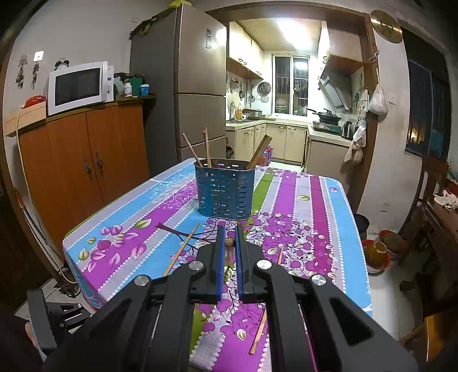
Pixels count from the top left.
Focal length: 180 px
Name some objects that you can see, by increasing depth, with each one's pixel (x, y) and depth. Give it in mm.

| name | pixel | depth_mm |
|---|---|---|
| wooden chopstick | [266, 139] | 405 |
| blue plastic utensil basket | [225, 190] | 422 |
| gray refrigerator | [180, 52] | 792 |
| electric kettle | [347, 132] | 1590 |
| range hood | [337, 87] | 1638 |
| black frying pan | [328, 117] | 1870 |

